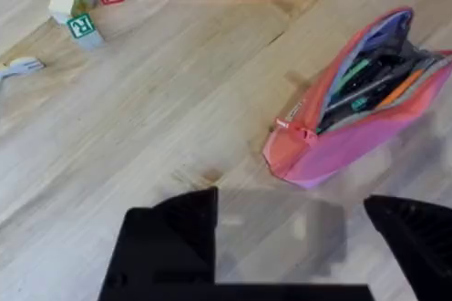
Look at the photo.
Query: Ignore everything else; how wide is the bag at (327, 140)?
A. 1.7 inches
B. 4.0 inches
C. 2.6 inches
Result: B
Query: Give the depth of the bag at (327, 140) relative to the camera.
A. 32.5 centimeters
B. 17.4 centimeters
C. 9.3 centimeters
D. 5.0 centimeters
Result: A
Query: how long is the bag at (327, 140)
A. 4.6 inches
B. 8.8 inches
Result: B
